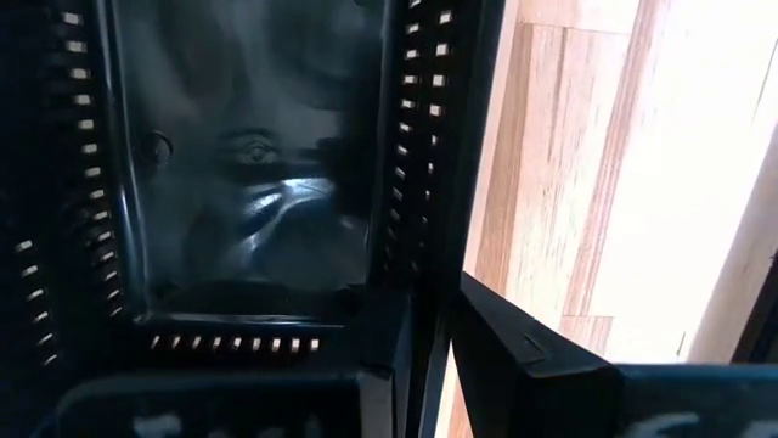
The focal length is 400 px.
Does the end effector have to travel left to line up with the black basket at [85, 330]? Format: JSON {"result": true}
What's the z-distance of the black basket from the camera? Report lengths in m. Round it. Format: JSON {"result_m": 0.13}
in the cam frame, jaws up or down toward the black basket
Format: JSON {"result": "down"}
